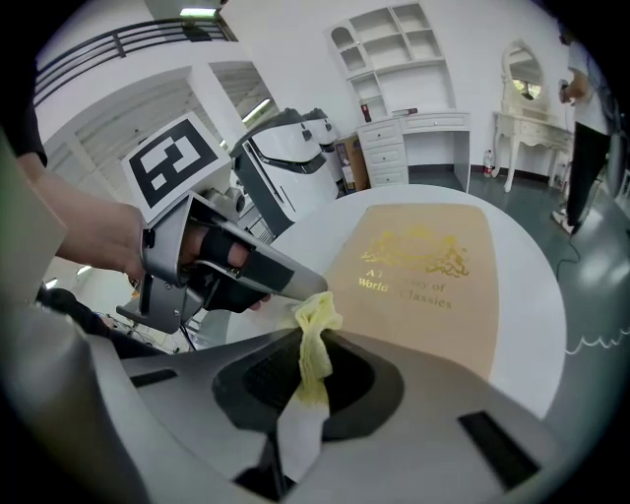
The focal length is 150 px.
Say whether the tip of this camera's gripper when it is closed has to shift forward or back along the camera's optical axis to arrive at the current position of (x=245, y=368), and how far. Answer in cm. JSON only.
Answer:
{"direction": "back", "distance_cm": 5.3}

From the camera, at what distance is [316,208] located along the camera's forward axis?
3.865ft

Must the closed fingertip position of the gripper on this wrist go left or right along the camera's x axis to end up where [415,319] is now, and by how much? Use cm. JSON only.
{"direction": "right", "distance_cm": 8.1}

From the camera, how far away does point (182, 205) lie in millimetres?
67

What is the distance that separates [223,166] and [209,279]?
0.340ft

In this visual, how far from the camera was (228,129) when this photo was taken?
1218 mm

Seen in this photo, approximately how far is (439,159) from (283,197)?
1911mm

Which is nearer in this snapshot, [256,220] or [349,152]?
[349,152]

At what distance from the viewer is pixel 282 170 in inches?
38.77

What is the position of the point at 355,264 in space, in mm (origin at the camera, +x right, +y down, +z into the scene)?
(43, 9, 148)

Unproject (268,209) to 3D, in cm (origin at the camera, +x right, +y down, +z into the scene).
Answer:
(-41.2, -42.0, 129.0)

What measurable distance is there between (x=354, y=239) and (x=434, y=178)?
1982 mm

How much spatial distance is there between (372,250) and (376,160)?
1.519m

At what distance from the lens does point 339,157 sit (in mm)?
1340

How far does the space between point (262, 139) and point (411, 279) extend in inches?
46.34

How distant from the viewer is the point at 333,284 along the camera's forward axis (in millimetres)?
145

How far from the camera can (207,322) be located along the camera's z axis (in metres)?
1.439

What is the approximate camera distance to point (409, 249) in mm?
127

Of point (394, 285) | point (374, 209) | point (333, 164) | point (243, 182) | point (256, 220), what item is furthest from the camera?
point (256, 220)

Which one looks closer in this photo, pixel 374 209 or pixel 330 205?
pixel 374 209

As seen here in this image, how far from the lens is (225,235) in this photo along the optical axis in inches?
3.49

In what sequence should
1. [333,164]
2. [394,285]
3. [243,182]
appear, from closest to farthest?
[394,285] < [243,182] < [333,164]

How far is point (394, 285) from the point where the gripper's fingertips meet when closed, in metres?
0.080

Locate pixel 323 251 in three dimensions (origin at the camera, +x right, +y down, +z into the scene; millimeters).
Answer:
(17, -6, 257)

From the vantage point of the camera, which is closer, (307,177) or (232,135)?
(307,177)

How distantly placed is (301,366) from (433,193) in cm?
35.1

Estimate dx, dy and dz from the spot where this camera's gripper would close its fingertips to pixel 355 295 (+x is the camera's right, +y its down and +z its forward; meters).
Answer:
(0.044, -0.017, 0.019)
